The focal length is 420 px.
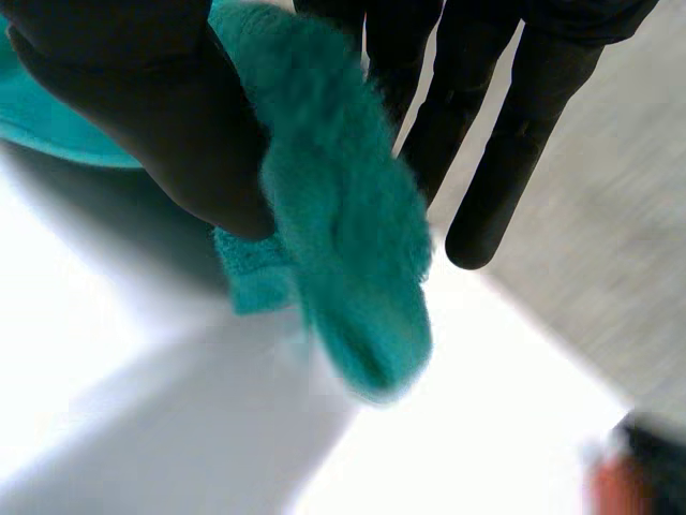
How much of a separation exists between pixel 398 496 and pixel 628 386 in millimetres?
438

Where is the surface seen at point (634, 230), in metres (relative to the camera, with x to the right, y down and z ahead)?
(0.330, -0.027, 0.469)

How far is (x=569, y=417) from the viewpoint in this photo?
0.39 meters

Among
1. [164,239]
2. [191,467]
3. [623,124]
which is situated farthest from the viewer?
[623,124]

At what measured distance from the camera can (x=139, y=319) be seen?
7.79 inches

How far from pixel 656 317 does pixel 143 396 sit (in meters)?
0.54

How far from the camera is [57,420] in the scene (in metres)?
0.15

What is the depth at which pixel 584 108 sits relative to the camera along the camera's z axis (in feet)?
1.53

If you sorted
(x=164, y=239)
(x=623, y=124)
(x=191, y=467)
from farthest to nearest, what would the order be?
(x=623, y=124)
(x=164, y=239)
(x=191, y=467)

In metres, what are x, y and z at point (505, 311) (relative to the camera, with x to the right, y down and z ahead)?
(0.201, 0.070, 0.510)

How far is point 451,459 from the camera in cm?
25.1

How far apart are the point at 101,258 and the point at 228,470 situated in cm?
12.1

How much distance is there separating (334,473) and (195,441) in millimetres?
68

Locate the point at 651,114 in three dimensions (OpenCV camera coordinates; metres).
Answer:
(0.327, -0.146, 0.438)

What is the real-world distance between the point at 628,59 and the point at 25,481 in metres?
0.57

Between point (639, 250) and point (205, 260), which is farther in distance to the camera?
point (639, 250)

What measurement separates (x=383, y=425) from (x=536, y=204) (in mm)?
383

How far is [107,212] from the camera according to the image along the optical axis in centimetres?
23.8

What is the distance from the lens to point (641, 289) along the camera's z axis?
0.48 meters

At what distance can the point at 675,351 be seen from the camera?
0.47 meters

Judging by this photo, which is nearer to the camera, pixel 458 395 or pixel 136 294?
pixel 136 294

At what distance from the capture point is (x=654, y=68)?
0.43 metres

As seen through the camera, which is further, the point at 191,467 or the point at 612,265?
the point at 612,265
